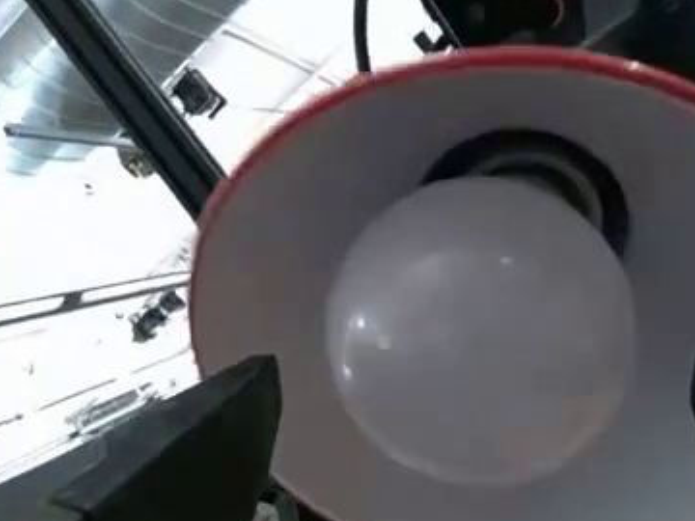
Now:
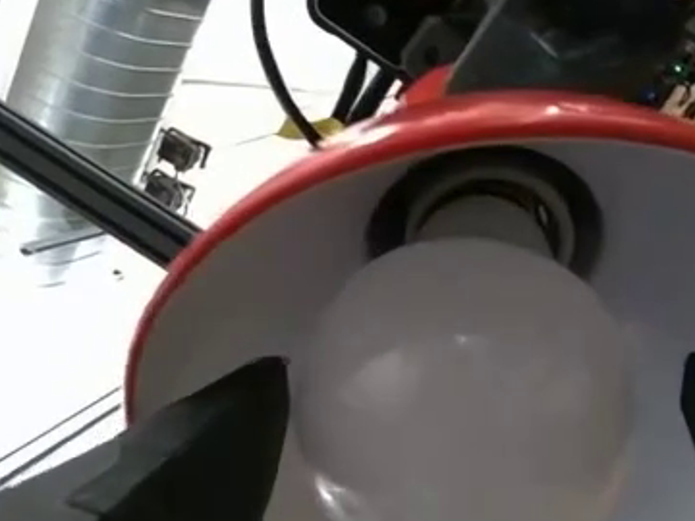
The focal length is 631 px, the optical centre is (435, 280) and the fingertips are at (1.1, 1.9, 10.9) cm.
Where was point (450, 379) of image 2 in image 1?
[482, 289]
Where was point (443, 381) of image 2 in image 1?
[474, 289]
